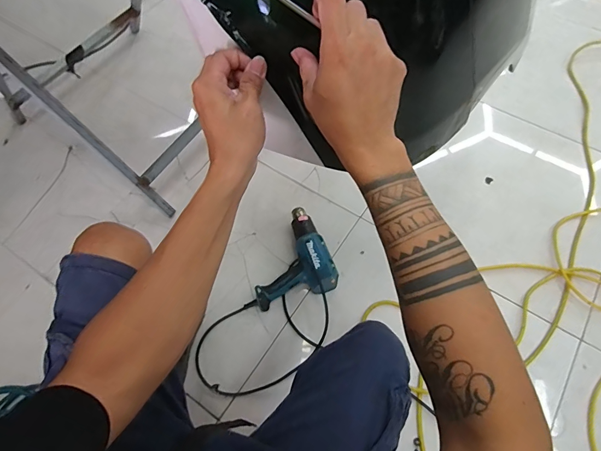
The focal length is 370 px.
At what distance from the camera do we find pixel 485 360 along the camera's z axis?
0.751 ft

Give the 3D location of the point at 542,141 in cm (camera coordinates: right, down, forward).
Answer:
(78.7, -27.4, 116.1)

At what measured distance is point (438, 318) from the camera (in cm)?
24.8

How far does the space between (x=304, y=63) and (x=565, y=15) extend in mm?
1661

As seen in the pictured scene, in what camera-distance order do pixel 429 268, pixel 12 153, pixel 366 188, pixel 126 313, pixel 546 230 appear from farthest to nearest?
pixel 12 153, pixel 546 230, pixel 126 313, pixel 366 188, pixel 429 268

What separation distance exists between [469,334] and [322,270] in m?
0.639

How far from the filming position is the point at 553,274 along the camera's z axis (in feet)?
2.967

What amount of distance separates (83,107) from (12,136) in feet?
0.741

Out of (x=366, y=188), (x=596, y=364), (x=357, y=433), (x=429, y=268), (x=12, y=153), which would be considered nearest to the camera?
(x=429, y=268)

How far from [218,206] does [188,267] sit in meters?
0.061

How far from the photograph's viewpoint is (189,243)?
0.334 meters

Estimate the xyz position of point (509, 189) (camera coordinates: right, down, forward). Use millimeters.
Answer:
(603, -103, 1031)

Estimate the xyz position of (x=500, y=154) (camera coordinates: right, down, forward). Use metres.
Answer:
(0.599, -0.213, 1.073)

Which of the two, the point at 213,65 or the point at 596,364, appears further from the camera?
the point at 596,364

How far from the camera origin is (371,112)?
11.43 inches

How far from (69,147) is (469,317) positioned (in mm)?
1284

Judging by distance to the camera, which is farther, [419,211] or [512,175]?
[512,175]

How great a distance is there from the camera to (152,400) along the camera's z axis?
1.636 ft

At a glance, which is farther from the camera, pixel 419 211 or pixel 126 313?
pixel 126 313

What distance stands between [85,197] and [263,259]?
57.1cm

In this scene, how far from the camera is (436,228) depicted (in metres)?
0.271

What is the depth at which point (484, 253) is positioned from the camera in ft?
3.054

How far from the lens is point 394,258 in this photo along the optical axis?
278mm
